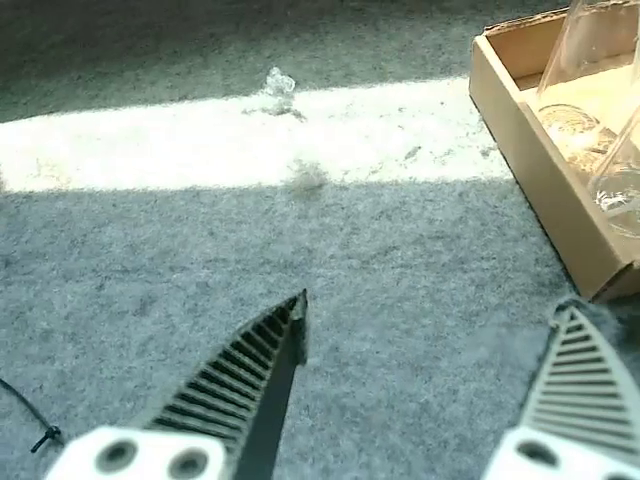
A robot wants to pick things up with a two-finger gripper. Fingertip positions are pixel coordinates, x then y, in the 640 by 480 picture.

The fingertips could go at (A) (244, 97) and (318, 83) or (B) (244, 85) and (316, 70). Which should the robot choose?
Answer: A

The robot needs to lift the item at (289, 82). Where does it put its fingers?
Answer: [[269, 65], [294, 112]]

